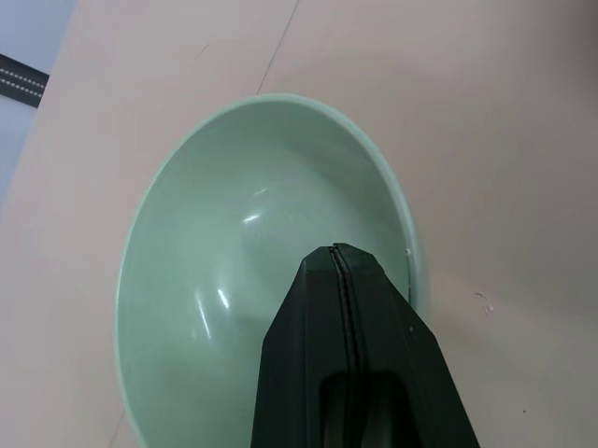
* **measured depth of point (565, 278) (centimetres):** 12.5
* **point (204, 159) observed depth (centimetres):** 15.7
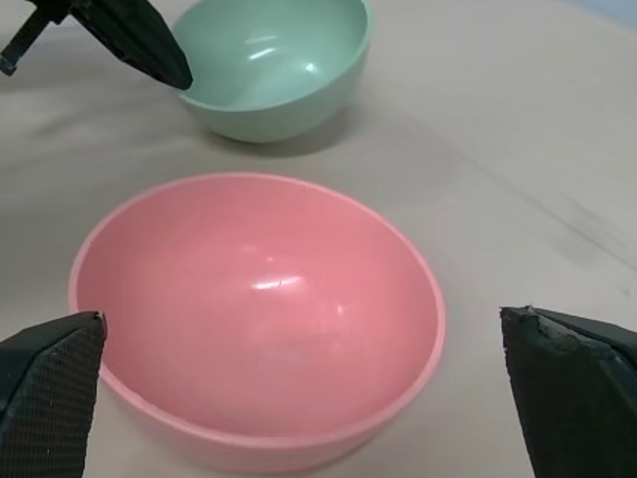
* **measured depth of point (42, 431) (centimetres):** 6.9
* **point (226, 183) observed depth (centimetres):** 25.6
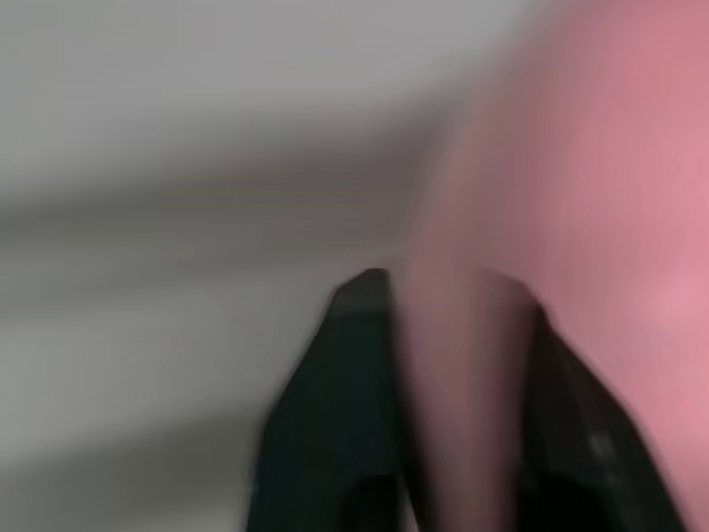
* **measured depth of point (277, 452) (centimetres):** 6.3
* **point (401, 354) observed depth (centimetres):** 7.0
